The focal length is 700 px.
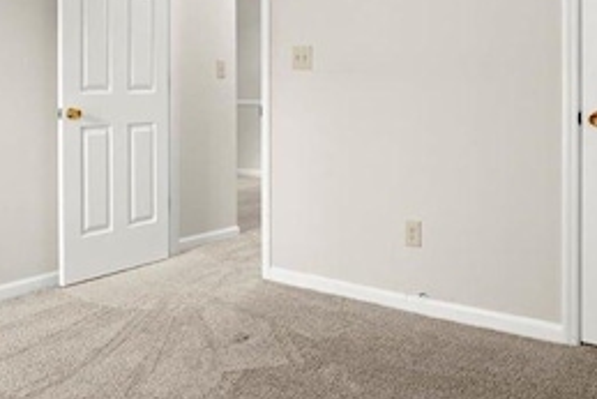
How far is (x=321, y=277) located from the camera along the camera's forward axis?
3.87m

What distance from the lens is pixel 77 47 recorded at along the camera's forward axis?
375 centimetres

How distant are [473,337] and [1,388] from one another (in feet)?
6.42

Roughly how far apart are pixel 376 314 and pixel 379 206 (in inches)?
21.1

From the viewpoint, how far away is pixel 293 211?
3934mm

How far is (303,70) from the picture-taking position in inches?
150

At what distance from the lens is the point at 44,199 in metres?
3.87

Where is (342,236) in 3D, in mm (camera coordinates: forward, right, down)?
(3775, 227, 181)

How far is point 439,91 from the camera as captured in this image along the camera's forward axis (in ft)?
11.0

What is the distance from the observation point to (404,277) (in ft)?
11.8

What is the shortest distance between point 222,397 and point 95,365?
60cm

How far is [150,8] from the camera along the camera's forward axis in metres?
4.19

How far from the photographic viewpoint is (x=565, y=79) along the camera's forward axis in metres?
2.99

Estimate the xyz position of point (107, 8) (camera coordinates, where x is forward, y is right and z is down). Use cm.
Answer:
(391, -111, -111)

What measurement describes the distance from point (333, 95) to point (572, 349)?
1.65 meters

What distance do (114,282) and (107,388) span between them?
141 centimetres

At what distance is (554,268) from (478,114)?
0.75 metres

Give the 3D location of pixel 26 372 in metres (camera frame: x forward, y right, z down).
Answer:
(2.77, -1.06, 0.66)

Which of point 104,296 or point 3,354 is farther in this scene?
point 104,296

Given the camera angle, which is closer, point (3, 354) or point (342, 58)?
point (3, 354)
